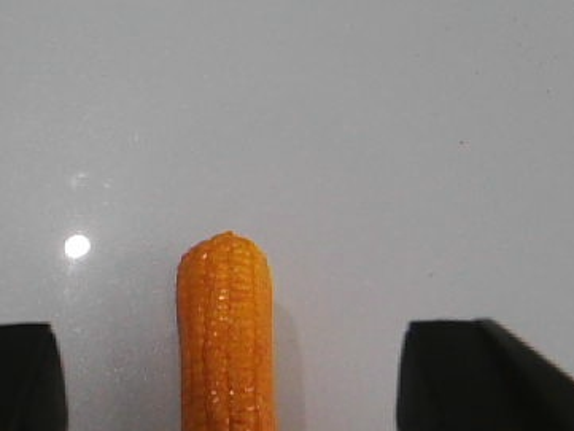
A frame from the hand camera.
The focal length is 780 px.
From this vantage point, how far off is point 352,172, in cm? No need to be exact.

I'd say 43 centimetres.

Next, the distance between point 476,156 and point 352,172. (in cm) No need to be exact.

Close to 7 centimetres.

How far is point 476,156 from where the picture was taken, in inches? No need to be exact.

The camera is 17 inches from point 476,156.

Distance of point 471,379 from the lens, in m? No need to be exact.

0.10 metres or so.

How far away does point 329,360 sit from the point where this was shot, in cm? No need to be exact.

Roughly 38 centimetres from the viewpoint.

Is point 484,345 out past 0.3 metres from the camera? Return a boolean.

false

